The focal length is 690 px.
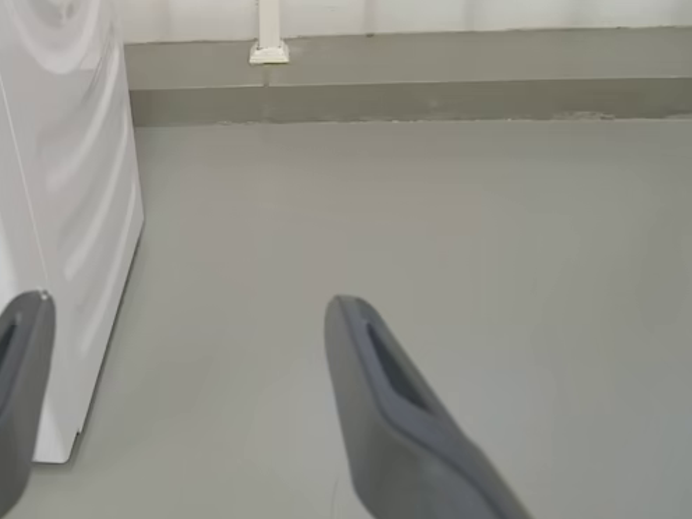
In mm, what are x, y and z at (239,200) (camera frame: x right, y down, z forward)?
(-148, -82, 973)

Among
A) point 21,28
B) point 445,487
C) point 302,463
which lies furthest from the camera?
point 302,463

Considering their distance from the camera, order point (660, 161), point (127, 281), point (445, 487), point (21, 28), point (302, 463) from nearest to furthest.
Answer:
point (445, 487) < point (21, 28) < point (302, 463) < point (127, 281) < point (660, 161)

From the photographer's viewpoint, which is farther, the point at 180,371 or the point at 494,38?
the point at 494,38

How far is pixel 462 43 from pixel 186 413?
0.900 m

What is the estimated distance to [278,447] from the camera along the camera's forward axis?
63.7 centimetres

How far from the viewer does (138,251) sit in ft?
2.837

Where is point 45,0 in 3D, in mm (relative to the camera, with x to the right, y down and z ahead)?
(-228, -201, 488)

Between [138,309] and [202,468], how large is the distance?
231mm

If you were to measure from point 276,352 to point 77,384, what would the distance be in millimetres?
215

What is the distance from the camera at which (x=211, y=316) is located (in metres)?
0.773

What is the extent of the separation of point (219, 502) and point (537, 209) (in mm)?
588

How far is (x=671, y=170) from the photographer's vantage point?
1.073 meters

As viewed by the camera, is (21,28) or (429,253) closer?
(21,28)

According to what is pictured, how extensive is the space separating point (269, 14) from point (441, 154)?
0.375m

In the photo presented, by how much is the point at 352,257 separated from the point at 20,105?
503 mm

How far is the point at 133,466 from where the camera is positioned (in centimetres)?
60.4

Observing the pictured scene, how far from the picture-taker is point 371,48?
1264 mm

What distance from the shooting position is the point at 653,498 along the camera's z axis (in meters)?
0.632

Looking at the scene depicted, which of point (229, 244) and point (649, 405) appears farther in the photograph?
point (229, 244)

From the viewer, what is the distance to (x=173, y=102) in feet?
3.710

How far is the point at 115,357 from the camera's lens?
2.324ft

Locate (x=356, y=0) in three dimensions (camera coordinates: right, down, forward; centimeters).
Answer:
(2.2, -47.4, 127.8)
